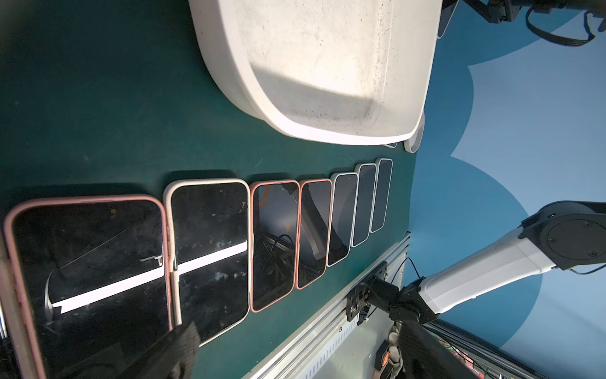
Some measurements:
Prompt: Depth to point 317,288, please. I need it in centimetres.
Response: 36.5cm

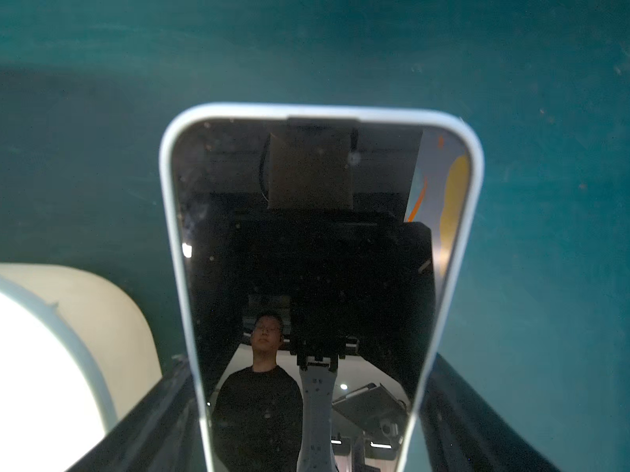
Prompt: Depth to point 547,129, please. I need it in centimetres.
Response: 17.2cm

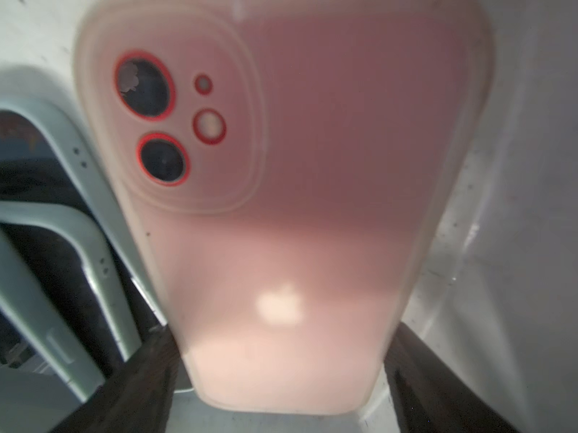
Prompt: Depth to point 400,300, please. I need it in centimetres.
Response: 7.5cm

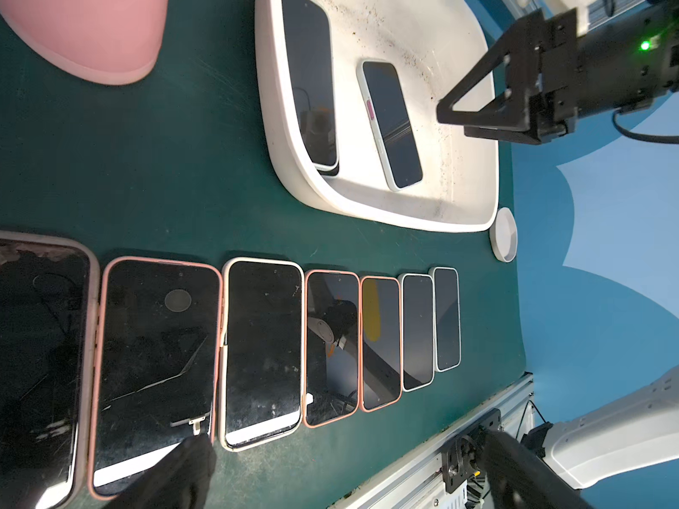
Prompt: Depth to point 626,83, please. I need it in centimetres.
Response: 19.2cm

